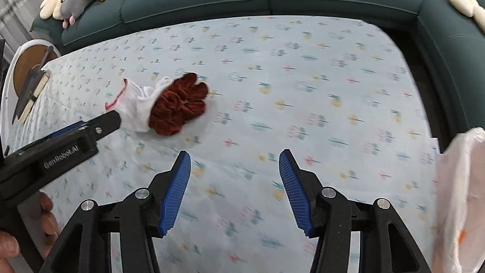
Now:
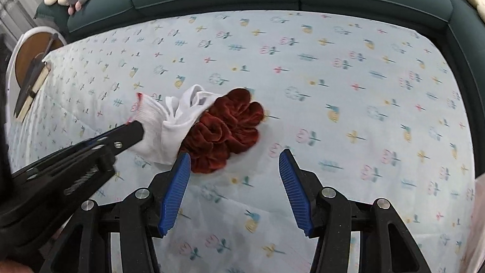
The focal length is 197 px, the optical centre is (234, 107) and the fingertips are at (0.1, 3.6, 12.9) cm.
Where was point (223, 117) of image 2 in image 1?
[177, 91]
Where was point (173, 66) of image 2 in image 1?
[150, 65]
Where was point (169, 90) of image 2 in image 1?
[147, 82]
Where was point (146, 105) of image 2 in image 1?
[129, 87]
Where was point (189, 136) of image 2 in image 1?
[154, 104]
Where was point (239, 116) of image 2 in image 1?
[189, 91]
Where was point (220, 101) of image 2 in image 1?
[176, 81]
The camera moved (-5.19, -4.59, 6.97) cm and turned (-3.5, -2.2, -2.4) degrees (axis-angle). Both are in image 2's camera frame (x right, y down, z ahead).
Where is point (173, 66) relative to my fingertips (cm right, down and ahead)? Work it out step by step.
In image 1: (150, 65)
Lens distortion: too large to triangulate
Depth by eye ≈ 27.3 cm
Right of the camera ≈ -9.0 cm
Down from the camera ≈ -5.9 cm
From the fingertips = (right, down, depth) − fingertips = (-9.0, -5.9, 27.3) − (0.1, 3.6, 12.9) = (-9.1, -9.5, 14.4) cm
Between the fingers? no
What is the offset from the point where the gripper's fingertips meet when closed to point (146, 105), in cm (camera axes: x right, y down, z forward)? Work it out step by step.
In image 1: (129, 87)
Lens distortion: too large to triangulate
Depth by eye ≈ 16.0 cm
Right of the camera ≈ -7.7 cm
Down from the camera ≈ -0.1 cm
From the fingertips = (right, down, depth) − fingertips = (-7.7, -0.1, 16.0) − (0.1, 3.6, 12.9) = (-7.8, -3.7, 3.1) cm
Between the fingers? no
